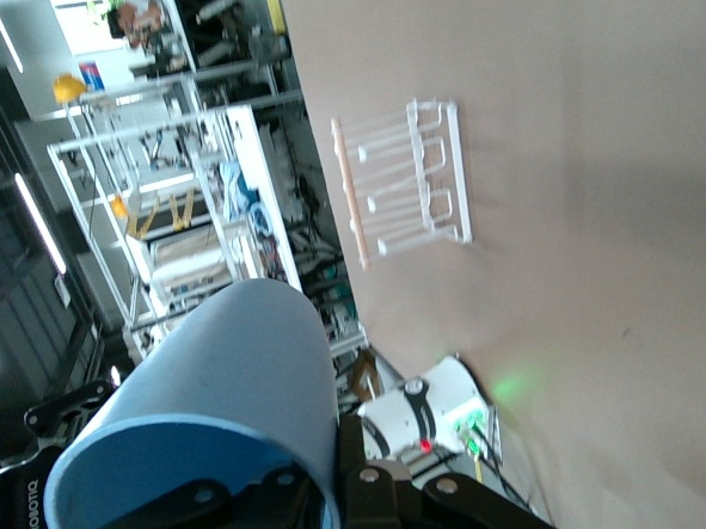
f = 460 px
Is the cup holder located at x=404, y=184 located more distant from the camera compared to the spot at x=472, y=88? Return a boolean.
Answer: true
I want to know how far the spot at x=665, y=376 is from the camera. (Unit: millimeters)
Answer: 511 millimeters
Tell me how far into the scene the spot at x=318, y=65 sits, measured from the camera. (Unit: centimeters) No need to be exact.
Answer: 123 centimeters
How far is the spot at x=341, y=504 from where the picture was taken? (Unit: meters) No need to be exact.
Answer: 0.12 meters
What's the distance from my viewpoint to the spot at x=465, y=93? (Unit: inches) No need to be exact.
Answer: 27 inches
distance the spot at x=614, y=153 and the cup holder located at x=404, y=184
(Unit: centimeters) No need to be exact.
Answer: 51 centimeters
